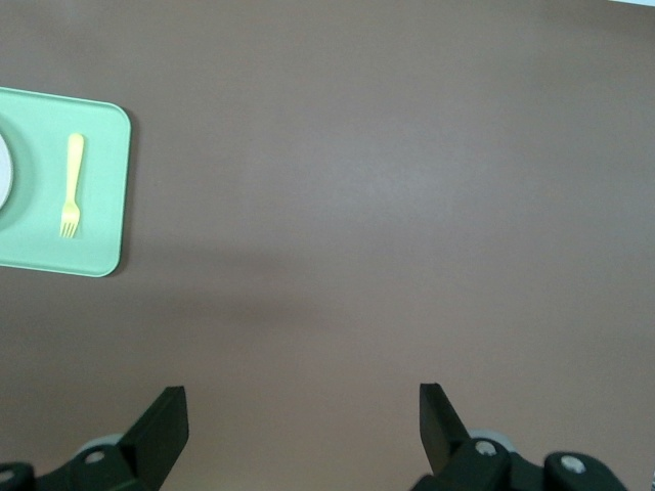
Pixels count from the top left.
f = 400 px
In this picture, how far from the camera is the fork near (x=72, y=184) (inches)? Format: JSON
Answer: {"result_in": 23.6}
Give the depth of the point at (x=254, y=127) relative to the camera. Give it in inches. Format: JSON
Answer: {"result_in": 23.8}
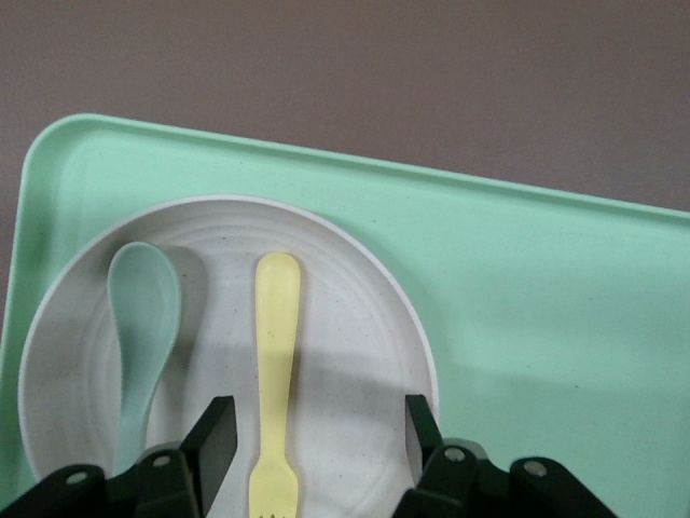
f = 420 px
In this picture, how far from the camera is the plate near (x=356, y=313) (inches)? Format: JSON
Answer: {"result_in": 8.3}
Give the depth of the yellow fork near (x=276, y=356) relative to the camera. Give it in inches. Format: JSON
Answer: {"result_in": 8.1}
